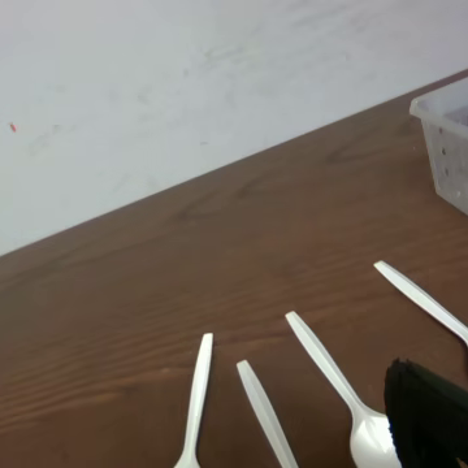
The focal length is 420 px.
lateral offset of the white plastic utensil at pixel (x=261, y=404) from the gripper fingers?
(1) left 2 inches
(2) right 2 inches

2

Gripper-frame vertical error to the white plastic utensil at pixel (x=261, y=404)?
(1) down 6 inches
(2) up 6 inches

1

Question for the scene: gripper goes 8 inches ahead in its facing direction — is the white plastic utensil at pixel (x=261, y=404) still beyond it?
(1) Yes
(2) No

2

